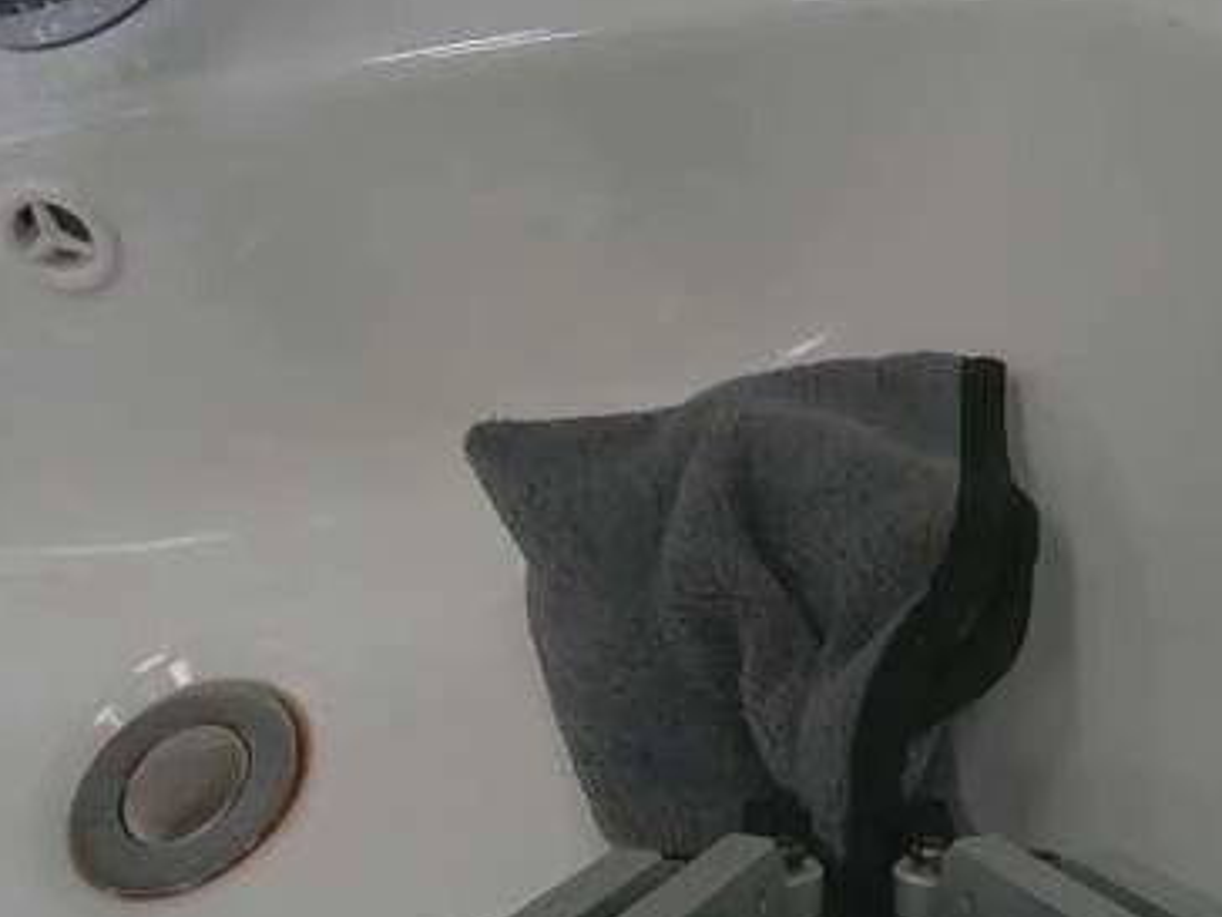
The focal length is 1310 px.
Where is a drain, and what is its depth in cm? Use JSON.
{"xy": [193, 780], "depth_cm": 31.6}
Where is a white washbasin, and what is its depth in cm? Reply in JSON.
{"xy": [193, 485], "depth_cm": 32.5}
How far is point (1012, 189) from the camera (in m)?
0.247
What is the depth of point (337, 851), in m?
0.297
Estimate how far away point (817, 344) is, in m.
0.283
